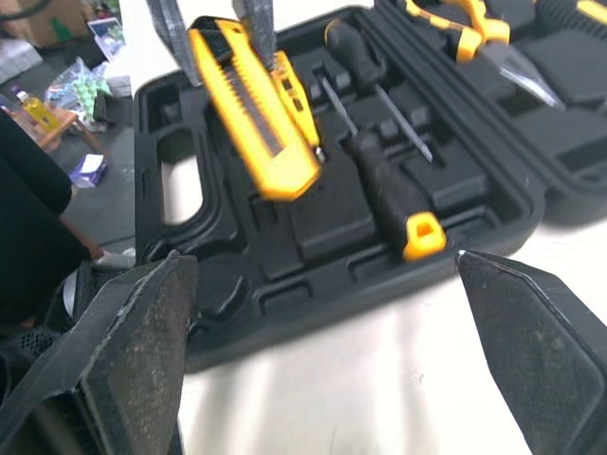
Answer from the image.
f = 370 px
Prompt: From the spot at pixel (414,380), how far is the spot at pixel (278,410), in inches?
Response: It's about 2.3 in.

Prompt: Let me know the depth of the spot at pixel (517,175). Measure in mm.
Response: Around 167 mm.

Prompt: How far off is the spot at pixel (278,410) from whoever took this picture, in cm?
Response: The depth is 15.4 cm.

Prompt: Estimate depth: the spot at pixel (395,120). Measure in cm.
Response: 21.5 cm from the camera.

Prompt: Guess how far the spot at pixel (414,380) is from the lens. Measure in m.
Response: 0.149 m, roughly.

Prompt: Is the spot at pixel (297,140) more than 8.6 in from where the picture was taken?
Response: No.

